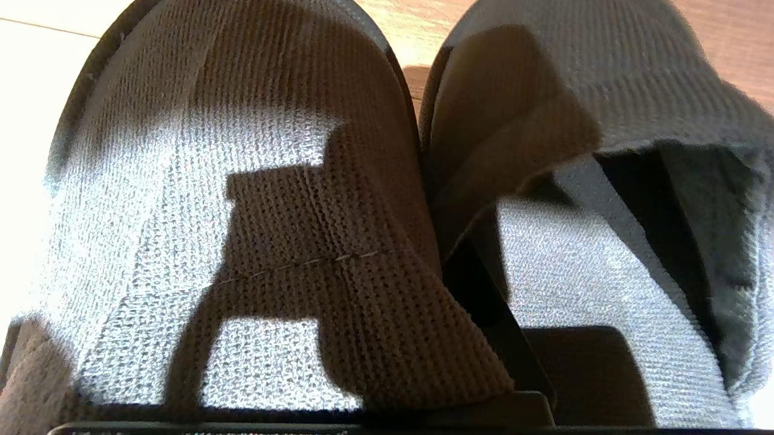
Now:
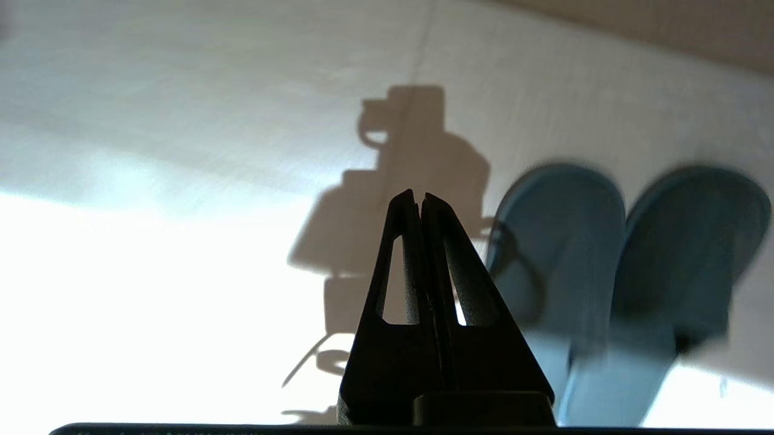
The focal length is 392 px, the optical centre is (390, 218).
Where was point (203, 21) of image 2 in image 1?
out of view
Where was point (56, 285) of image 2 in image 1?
out of view
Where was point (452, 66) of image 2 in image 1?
out of view
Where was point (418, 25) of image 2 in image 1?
out of view
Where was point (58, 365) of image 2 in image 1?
out of view
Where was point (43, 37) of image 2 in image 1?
out of view
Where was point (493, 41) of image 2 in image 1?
out of view
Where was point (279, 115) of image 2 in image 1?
out of view
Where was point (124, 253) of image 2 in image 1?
out of view
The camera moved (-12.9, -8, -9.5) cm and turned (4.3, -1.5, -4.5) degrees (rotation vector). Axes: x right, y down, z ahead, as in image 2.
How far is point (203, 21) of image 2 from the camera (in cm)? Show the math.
In image 1: out of view, so can't triangulate
Depth by eye ≈ 33.1 cm
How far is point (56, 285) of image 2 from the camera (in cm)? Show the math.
In image 1: out of view, so can't triangulate
Depth by eye ≈ 35.1 cm
